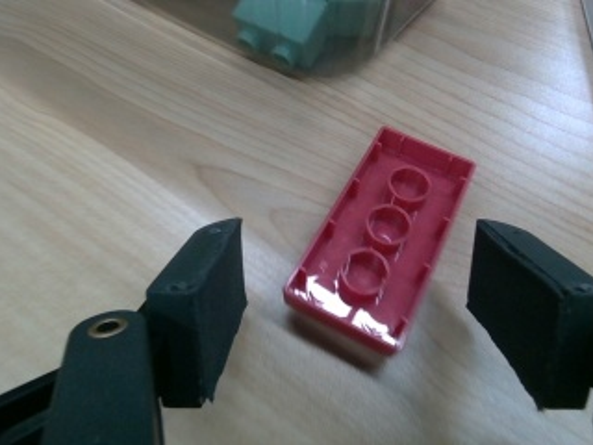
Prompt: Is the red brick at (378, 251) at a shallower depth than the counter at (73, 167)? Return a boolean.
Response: True

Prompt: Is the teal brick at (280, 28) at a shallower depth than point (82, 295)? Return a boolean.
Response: False

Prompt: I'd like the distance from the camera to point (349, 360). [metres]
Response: 0.104 metres

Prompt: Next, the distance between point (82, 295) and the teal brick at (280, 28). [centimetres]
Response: 10.8 centimetres

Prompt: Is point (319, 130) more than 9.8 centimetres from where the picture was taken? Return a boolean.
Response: True

